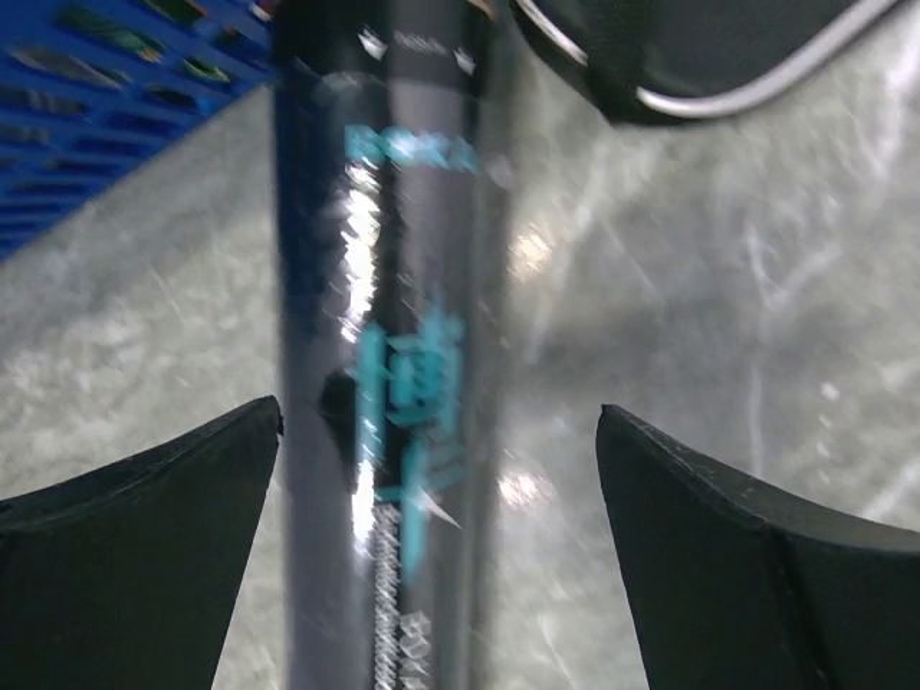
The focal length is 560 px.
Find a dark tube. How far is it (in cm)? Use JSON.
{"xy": [388, 166], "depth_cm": 14.5}
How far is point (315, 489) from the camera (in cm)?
16.4
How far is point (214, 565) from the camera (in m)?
0.113
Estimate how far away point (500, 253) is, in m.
0.205
